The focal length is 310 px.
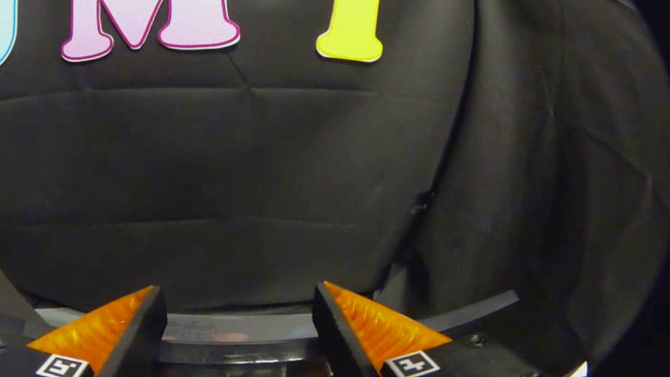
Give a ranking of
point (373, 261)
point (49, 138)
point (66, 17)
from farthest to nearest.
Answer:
point (373, 261) > point (49, 138) > point (66, 17)

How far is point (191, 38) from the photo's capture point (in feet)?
1.411

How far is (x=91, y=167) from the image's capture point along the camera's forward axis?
1.551 ft

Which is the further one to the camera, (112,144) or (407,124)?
(407,124)

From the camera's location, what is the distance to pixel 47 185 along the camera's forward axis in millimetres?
443

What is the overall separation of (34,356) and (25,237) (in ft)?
2.629

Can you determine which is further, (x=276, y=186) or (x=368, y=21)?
(x=276, y=186)

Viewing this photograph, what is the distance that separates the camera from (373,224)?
0.818 metres

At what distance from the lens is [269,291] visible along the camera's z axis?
0.834m

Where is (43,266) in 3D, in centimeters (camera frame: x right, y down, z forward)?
(-76.2, 27.1, 52.4)

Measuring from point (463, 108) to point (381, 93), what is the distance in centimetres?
23.8

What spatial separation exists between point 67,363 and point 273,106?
1.855 feet

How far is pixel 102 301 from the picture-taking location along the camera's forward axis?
0.654 meters

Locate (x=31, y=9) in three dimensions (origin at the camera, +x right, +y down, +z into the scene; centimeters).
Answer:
(-51.9, -39.4, 24.6)

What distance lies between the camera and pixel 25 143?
0.379m

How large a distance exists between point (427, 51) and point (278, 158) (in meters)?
0.437

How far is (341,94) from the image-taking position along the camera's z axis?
594 millimetres

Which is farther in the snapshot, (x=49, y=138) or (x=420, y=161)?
(x=420, y=161)

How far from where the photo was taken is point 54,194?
1.507 feet

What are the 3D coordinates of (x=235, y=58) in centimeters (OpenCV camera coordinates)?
(-16.5, -26.8, 48.0)

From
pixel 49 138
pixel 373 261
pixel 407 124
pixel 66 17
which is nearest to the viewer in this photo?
pixel 66 17

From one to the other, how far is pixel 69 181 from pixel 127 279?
354mm

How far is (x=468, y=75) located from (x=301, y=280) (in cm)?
77.2
